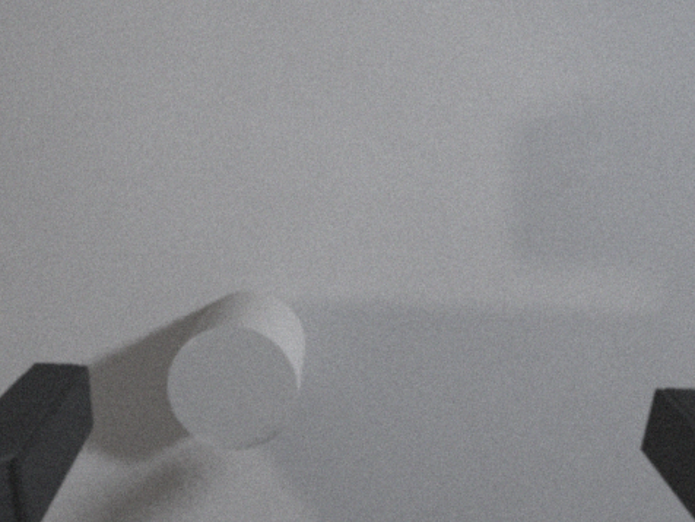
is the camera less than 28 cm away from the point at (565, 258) yep
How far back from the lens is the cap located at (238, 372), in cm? 13.9 cm
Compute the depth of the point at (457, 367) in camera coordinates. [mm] 171 mm
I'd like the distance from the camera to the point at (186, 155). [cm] 15.8 cm
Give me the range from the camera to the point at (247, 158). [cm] 15.8 cm
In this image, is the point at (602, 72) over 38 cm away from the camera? nope
